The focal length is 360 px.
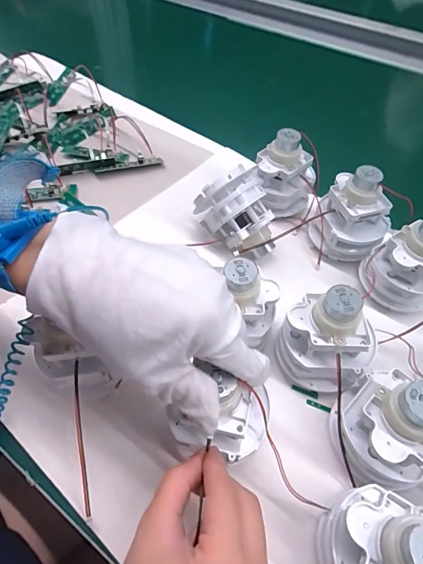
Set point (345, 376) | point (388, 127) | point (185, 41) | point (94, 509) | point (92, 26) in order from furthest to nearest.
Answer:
point (388, 127)
point (92, 26)
point (185, 41)
point (345, 376)
point (94, 509)

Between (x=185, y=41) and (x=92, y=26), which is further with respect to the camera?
(x=92, y=26)

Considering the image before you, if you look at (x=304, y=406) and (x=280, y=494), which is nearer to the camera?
(x=280, y=494)

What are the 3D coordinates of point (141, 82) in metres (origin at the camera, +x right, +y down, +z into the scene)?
(-0.272, -0.778, 1.401)

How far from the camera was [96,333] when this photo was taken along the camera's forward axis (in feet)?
0.572

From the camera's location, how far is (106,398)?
271 millimetres

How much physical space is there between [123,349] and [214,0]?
1000 millimetres

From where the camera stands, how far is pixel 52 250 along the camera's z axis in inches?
6.67

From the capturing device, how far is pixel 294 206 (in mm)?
393

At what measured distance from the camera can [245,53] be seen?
101.7 centimetres

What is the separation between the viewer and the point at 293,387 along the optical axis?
289mm

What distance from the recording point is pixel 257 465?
9.89 inches

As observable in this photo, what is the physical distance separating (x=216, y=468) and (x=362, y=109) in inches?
56.40

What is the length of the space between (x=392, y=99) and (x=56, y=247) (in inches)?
56.40

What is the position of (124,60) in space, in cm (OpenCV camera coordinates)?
(-31.7, -81.0, 131.5)

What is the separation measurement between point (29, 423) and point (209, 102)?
4.367ft

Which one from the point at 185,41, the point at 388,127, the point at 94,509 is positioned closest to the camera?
the point at 94,509

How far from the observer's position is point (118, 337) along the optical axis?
173 mm

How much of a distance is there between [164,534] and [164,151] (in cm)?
41.1

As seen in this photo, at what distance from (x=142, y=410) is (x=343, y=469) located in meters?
0.152

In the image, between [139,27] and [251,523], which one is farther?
[139,27]

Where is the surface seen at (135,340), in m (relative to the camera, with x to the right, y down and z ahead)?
(-0.036, 0.028, 0.172)

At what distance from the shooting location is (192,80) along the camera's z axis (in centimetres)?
123.7
